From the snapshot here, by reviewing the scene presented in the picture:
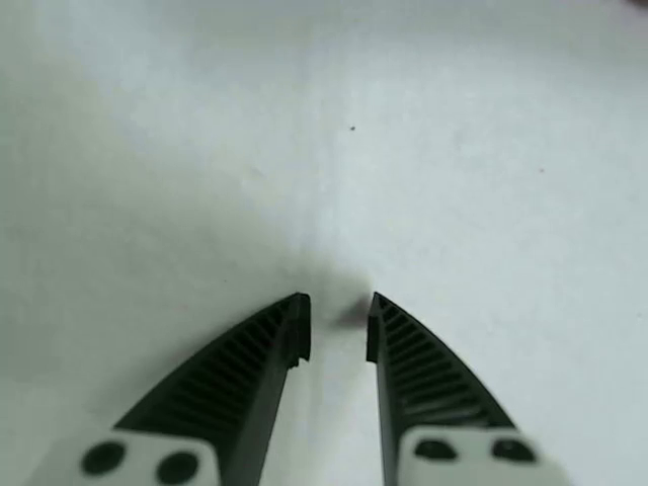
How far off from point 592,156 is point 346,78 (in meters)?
0.075

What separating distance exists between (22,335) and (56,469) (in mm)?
49

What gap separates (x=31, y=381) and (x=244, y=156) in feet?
0.238

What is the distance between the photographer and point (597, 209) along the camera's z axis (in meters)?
0.134

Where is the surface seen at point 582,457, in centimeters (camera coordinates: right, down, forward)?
(8.0, 6.9, 14.8)

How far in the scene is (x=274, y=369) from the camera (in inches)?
4.00

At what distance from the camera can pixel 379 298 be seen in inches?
4.68

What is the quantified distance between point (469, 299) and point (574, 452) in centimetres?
6.6

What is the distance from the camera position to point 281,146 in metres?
0.111

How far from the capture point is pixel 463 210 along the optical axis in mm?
124

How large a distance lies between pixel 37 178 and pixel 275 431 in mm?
85

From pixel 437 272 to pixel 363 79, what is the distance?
55 mm

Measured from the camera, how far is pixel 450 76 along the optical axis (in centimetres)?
11.7

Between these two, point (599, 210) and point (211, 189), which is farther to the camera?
point (599, 210)

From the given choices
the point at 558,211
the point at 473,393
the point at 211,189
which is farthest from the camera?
the point at 558,211

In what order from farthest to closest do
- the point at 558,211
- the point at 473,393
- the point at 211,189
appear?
the point at 558,211 > the point at 211,189 > the point at 473,393

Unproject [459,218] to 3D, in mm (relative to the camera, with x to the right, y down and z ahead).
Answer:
(34, -7, 125)

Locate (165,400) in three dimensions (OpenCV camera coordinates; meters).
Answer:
(-0.032, 0.030, 0.087)

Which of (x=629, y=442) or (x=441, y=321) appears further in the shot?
(x=629, y=442)

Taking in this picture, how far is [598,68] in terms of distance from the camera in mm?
126

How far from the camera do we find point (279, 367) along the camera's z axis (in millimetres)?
105

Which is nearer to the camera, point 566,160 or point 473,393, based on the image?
point 473,393

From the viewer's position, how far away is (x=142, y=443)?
0.073 metres
